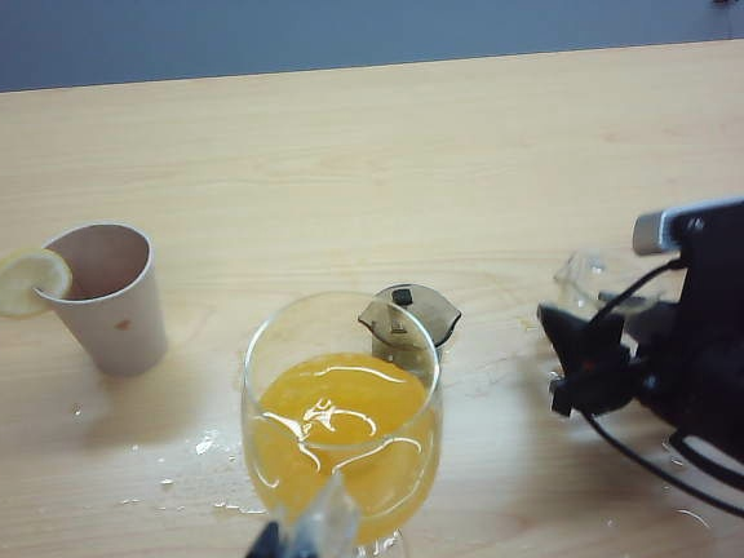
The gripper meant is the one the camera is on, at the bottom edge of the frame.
depth at the lemon slice: 359 mm
the paper cup sideways distance from gripper: left 133 mm
axial distance tip to the paper cup: 253 mm
the lemon slice L-R distance from jaws: left 184 mm
